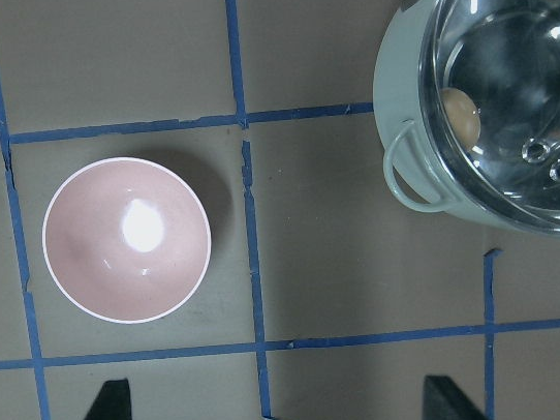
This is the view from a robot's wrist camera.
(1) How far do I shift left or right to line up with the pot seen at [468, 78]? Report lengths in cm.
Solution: 19 cm right.
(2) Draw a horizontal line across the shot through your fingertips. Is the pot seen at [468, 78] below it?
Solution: No.
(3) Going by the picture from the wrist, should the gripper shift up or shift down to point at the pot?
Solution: Looks like up.
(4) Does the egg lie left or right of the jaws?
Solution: From what I can see, right.
